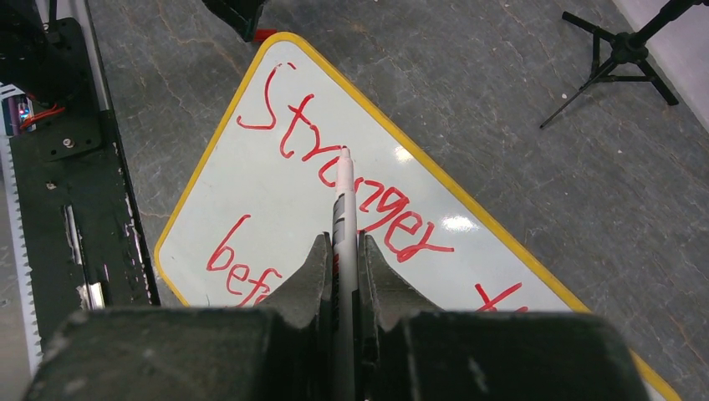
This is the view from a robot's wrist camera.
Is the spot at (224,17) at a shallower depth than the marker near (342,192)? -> No
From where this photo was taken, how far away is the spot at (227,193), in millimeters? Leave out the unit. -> 303
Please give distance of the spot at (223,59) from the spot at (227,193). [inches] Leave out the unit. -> 10.1
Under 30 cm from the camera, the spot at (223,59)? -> No
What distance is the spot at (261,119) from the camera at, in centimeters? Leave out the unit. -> 27.1
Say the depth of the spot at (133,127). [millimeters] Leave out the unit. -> 443
